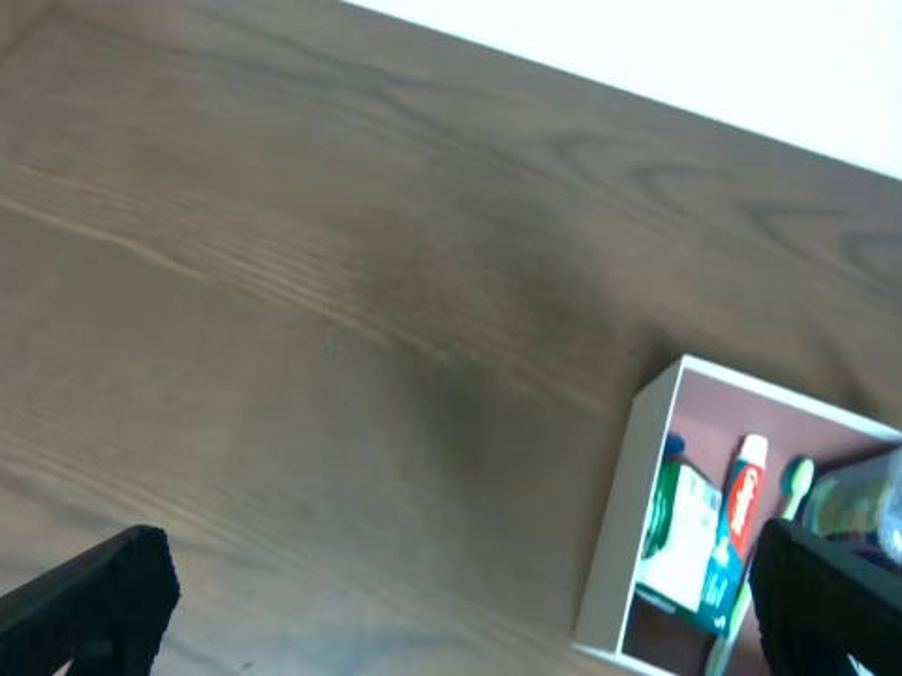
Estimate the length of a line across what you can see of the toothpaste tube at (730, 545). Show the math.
Physical size ≈ 14.4 cm
Edges: (710, 630), (757, 436)
Size in the image = √((757 - 710)² + (630 - 436)²) = 200 px
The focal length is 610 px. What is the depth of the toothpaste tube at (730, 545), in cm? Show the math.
Depth = focal length · physical size / size in the image = 610 · 14.4 / 200 = 43.9 cm
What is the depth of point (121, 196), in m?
0.519
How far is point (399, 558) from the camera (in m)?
0.423
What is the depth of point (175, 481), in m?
0.430
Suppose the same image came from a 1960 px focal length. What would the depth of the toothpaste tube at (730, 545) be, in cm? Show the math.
Depth = focal length · physical size / size in the image = 1960 · 14.4 / 200 = 141.1 cm
